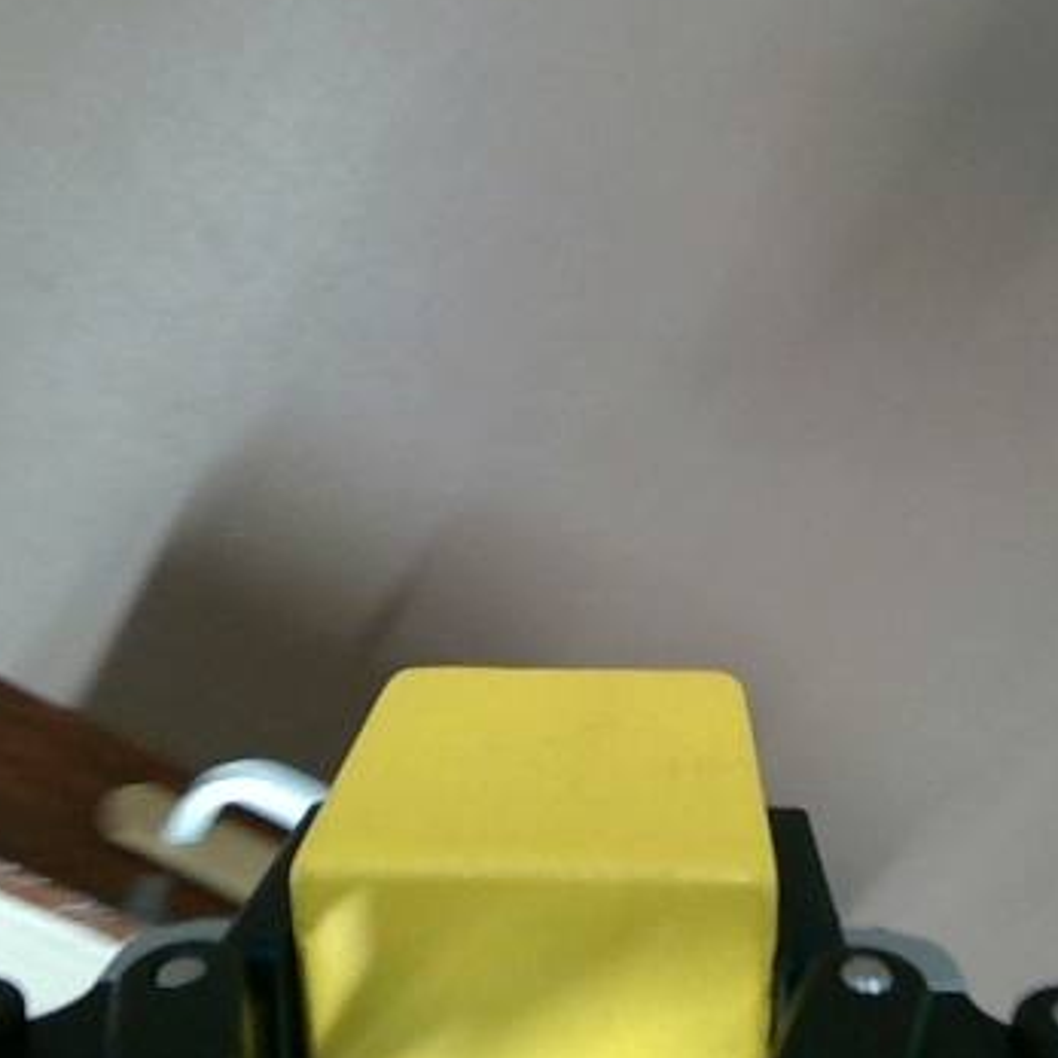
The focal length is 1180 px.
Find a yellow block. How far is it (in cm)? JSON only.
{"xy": [535, 879], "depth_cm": 11.9}
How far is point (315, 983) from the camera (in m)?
0.123
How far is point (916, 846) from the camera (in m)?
0.556
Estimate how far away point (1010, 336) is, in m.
0.477
